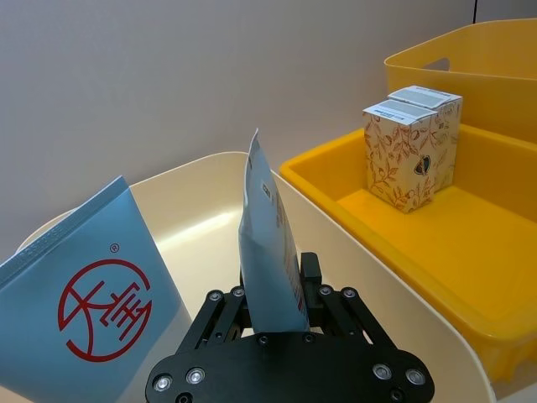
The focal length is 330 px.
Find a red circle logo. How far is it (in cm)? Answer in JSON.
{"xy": [105, 304], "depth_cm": 13.1}
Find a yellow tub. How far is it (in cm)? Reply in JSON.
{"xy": [463, 249], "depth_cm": 28.8}
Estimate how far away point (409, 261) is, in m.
0.205
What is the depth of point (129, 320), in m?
0.138
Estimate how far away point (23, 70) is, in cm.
29.2
